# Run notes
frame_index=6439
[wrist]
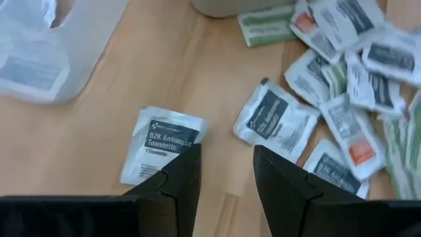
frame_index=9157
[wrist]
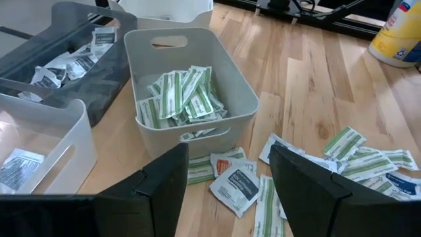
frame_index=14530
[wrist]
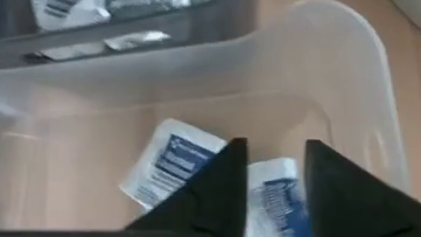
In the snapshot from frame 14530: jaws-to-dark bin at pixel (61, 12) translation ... 11 cm left, 3 cm up and 10 cm forward
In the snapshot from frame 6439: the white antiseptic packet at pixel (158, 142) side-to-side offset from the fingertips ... 5 cm left
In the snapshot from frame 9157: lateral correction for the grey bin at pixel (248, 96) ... 3 cm right
